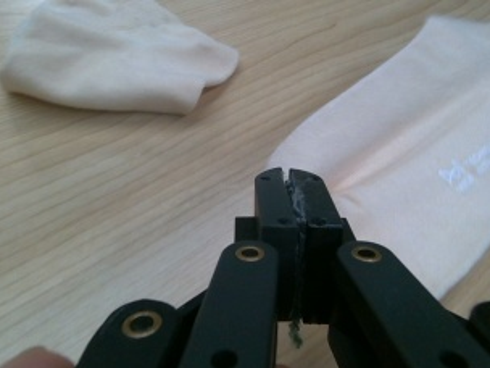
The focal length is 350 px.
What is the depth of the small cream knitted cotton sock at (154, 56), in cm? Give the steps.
True size ≈ 10.4 cm
Edge pixels: (10, 49), (235, 60)
Apparent size = √((235 − 10)² + (60 − 49)²) = 225 px
Depth = focal length × true size ÷ apparent size = 350 × 10.4 ÷ 225 = 16.2 cm
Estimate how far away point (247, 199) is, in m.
0.153
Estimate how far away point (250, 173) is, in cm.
16.0
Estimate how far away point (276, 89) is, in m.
0.194
